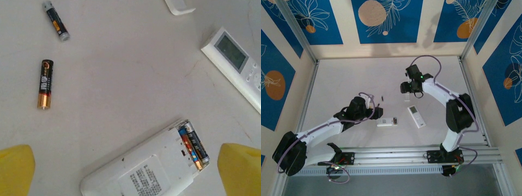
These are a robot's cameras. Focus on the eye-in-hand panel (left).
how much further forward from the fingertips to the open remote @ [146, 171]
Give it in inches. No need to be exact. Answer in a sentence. The remaining forward travel before the fingers are even with the open remote @ [146, 171] is 2 in.
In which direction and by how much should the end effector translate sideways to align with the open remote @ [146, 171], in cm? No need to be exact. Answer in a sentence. Measured sideways from the fingers, the position of the open remote @ [146, 171] is 2 cm to the right.
